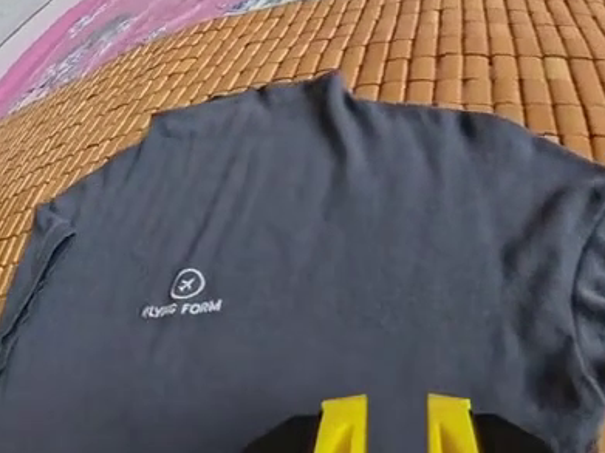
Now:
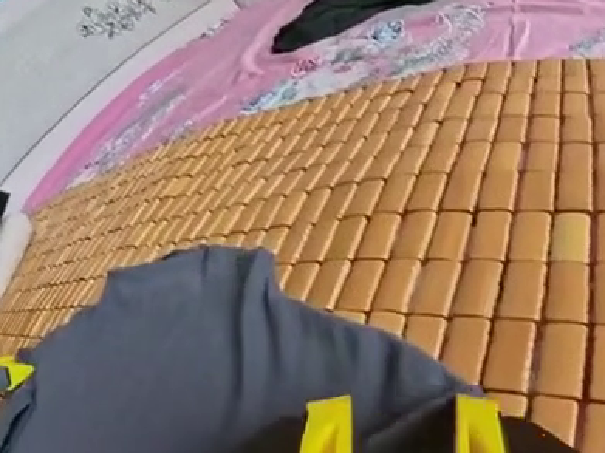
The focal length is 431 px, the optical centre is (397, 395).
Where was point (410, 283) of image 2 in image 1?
[460, 91]
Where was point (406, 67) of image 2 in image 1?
out of view
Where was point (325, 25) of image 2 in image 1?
out of view
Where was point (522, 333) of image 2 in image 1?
[545, 111]
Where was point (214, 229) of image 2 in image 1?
[253, 82]
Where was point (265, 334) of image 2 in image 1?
[356, 121]
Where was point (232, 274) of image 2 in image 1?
[300, 97]
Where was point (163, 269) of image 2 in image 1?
[214, 107]
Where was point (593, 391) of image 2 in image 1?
[597, 134]
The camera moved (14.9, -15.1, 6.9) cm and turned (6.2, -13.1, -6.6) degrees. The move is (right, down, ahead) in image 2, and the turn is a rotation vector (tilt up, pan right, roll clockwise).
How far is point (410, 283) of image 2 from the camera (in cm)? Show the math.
In image 1: (460, 91)
Lens distortion: too large to triangulate
Depth ≈ 25.5 cm
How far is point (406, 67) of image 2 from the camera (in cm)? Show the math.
In image 1: out of view, so can't triangulate
Depth ≈ 42.7 cm
